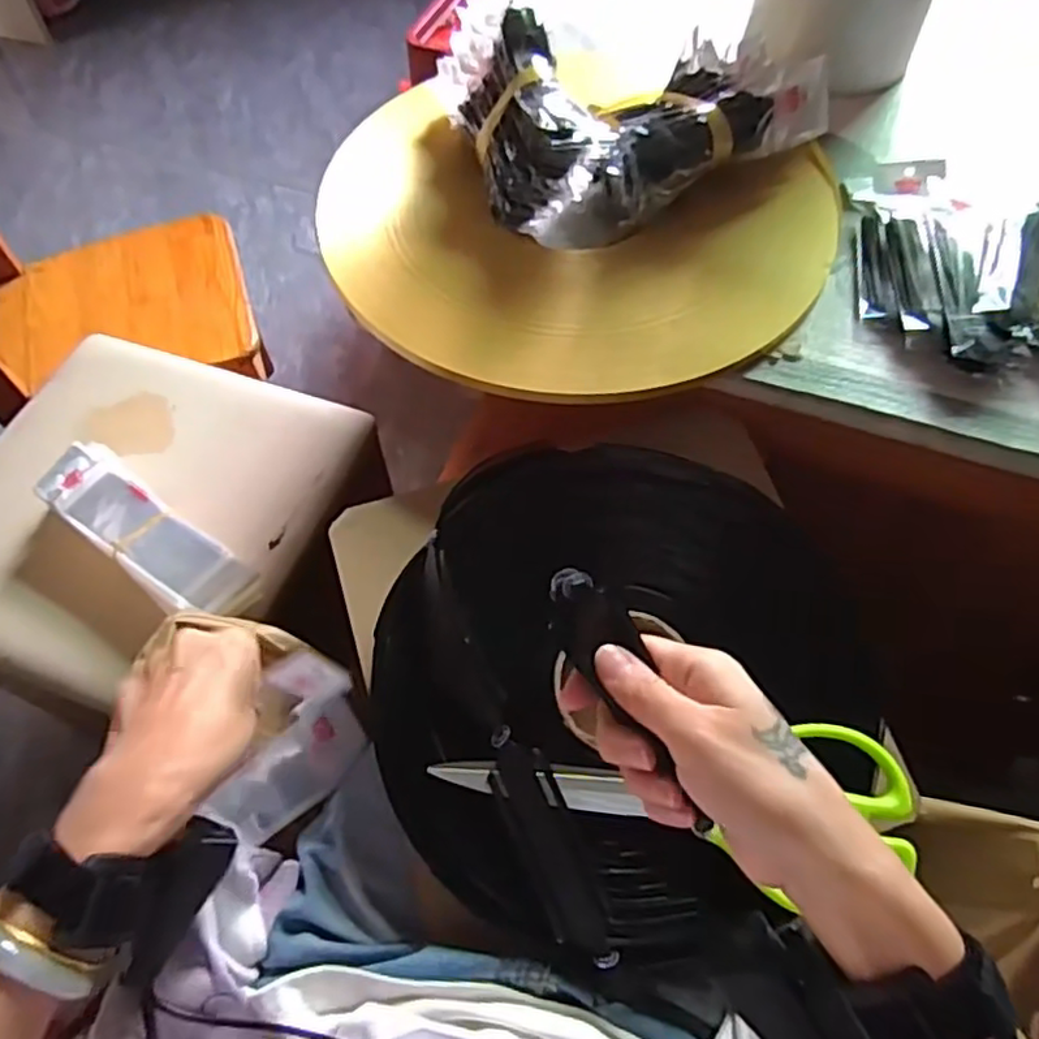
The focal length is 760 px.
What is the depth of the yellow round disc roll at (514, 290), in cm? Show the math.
Opposite edges: (316, 195), (828, 280)
True size: about 39.3 cm
Apparent size = sqrt((828 - 316)^2 + (280 - 195)^2) = 519 px
Depth = focal length * true size / apparent size = 760 * 39.3 / 519 = 57.5 cm
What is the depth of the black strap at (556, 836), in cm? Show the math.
Opposite edges: (501, 724), (603, 969)
True size: about 13.9 cm
Apparent size = sqrt((603 - 501)^2 + (969 - 724)^2) = 265 px
Depth = focal length * true size / apparent size = 760 * 13.9 / 265 = 39.9 cm
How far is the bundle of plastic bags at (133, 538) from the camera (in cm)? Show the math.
Opposite edges: (56, 461), (230, 608)
True size: about 18.3 cm
Apparent size = sqrt((230 - 56)^2 + (608 - 461)^2) = 228 px
Depth = focal length * true size / apparent size = 760 * 18.3 / 228 = 61.0 cm
